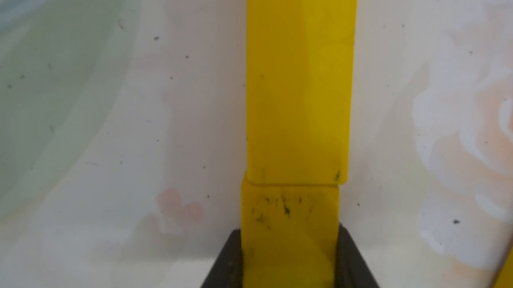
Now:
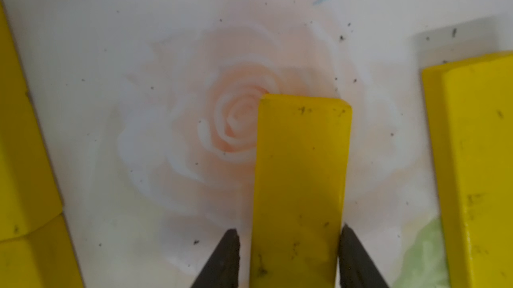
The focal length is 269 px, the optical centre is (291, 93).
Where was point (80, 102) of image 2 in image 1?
[392, 49]
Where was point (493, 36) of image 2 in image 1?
out of view
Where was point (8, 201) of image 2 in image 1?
[335, 141]
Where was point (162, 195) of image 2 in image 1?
[439, 166]
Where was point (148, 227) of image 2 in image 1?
[413, 197]
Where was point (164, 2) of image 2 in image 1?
out of view
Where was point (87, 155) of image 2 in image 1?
[379, 108]
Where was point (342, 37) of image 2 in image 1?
out of view
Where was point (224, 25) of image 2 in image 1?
out of view
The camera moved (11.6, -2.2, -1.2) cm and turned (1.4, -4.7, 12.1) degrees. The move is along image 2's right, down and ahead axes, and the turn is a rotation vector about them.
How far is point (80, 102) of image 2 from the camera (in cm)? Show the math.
Same point in image 1: (392, 49)
Lens distortion: small
Corrected for the turn = (392, 49) rotated by (-1.4, 4.7, -12.1) degrees = (406, 31)
Shift in x = 406 - 80 = 326 px
Pixels from centre = 406 - 291 = 115 px
Depth = (focal length * move right - pixels from centre * move ahead) / shift = (269 * 11.6 - 115 * (-1.2)) / 326 = (3120.4 - (-138)) / 326 = 3258.4 / 326 = 10.0 cm
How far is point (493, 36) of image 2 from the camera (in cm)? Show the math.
Same point in image 1: out of view, so can't triangulate
Depth ~ 9.4 cm
